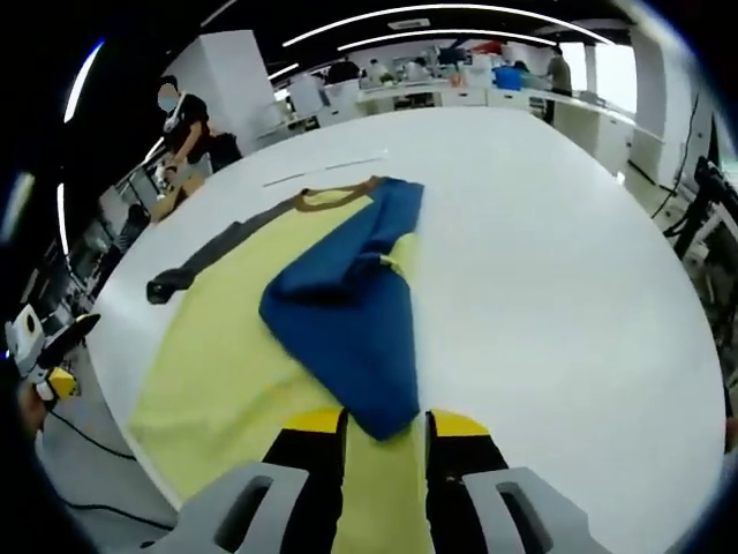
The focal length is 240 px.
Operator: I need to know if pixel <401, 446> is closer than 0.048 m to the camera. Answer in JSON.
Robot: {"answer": false}
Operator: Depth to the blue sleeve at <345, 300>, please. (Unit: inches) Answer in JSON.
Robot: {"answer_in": 7.3}
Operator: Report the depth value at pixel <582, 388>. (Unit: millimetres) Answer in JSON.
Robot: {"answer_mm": 109}
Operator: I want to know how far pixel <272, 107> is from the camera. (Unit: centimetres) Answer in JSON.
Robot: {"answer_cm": 177.4}
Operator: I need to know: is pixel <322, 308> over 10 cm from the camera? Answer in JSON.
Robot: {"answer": true}
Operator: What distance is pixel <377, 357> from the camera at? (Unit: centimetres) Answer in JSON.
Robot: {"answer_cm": 15.0}
